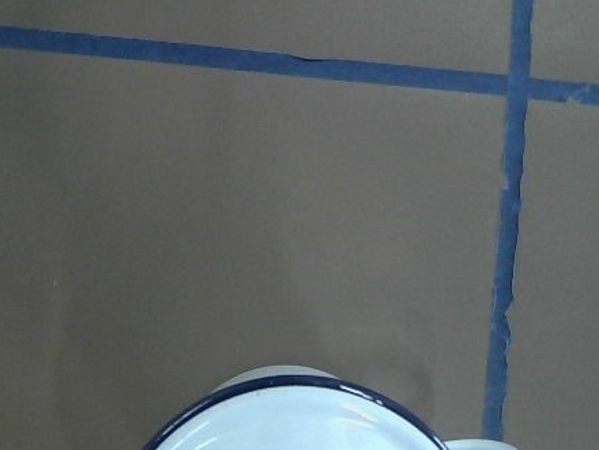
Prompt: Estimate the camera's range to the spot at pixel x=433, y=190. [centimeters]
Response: 29 centimeters

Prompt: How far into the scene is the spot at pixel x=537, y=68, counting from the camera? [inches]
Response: 12 inches

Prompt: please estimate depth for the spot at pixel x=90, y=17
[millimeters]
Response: 294 millimeters

